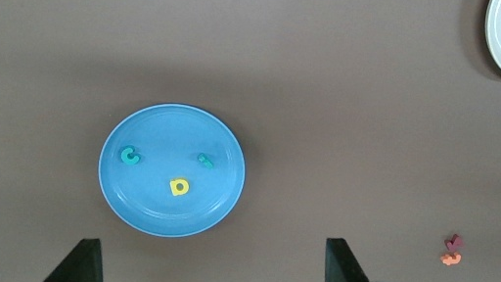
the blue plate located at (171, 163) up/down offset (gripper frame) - down 5.5 centimetres
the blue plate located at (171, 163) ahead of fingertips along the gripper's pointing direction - 36.9 centimetres
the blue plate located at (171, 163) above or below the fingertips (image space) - above
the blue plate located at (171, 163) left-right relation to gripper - left
